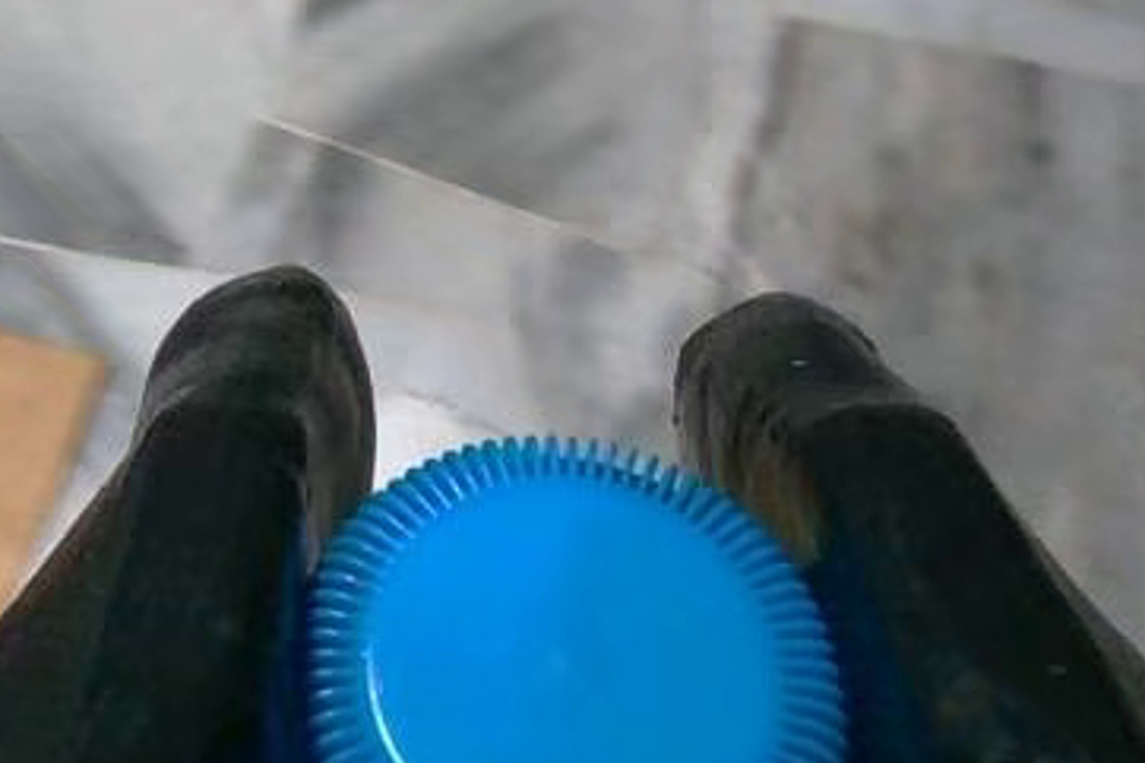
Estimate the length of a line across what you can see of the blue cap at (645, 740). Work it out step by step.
Actual span ≈ 2.7 cm
Endpoints: (311, 740), (846, 740)
Apparent span = 846 - 311 = 535 px
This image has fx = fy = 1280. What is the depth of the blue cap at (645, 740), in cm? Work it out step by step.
Depth = focal length · actual span / apparent span = 1280 · 2.7 / 535 = 6.5 cm
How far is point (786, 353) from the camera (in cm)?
8.4
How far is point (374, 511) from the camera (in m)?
0.07
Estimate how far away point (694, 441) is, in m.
0.10
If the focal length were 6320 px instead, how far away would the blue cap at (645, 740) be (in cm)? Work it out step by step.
Depth = focal length · actual span / apparent span = 6320 · 2.7 / 535 = 31.9 cm
